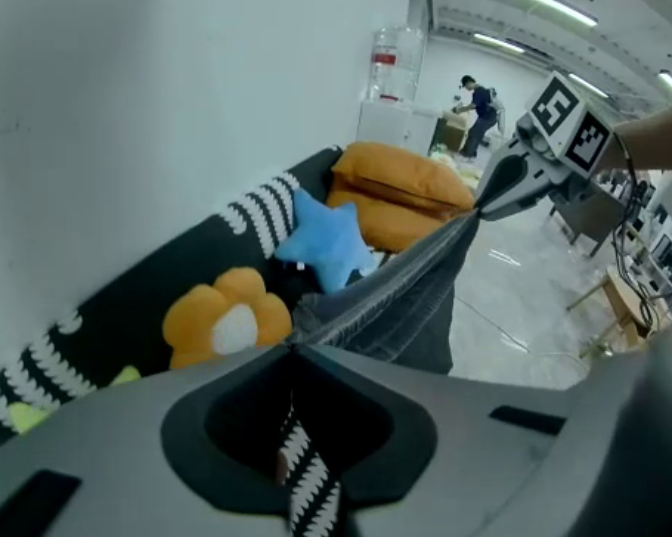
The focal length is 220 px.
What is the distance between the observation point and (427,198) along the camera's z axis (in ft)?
2.672

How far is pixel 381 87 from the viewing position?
1.108m

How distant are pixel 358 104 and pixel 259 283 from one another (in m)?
1.176

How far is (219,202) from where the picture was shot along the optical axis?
0.493 metres

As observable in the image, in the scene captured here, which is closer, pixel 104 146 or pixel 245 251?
pixel 104 146

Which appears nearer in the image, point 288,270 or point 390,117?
point 288,270

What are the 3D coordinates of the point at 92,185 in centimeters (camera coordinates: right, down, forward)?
(-36.6, -11.6, 19.9)

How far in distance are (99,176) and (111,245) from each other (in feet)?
0.424

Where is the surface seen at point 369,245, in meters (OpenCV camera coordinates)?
(0.135, -0.089, 0.893)

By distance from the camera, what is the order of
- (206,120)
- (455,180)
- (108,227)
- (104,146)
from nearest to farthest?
(104,146) < (108,227) < (206,120) < (455,180)

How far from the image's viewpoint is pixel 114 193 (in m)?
0.242

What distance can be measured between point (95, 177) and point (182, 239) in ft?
0.738

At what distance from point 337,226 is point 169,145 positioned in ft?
1.685

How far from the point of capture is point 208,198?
1.490 feet

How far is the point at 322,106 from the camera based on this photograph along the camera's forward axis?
759 millimetres

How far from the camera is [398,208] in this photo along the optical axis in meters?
0.865

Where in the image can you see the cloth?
(409, 298)

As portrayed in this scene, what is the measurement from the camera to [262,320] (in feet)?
1.805
